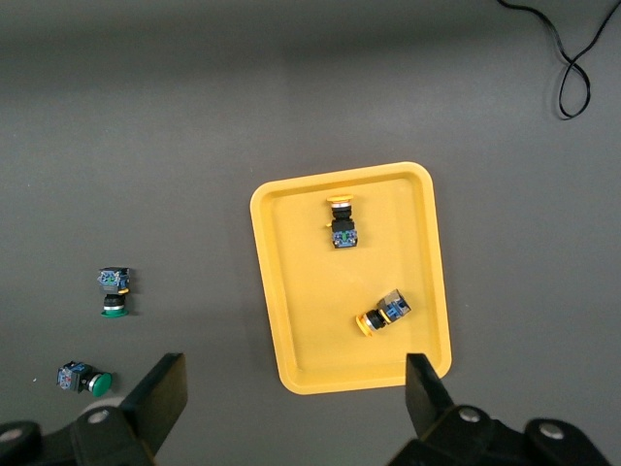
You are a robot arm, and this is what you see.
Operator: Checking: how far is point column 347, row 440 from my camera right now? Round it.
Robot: Point column 347, row 440 sits about 62 cm away.
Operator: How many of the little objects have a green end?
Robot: Two of the little objects have a green end.
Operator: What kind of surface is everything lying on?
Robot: A plain grey, flat surface
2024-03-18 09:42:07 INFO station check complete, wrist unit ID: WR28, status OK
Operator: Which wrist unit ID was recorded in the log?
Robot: The log recorded the wrist unit ID as WR28.
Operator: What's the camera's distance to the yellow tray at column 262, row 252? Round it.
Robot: It's about 56 cm away.
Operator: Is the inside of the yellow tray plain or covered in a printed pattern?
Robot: The inside of the yellow tray is plain, with no printed pattern.
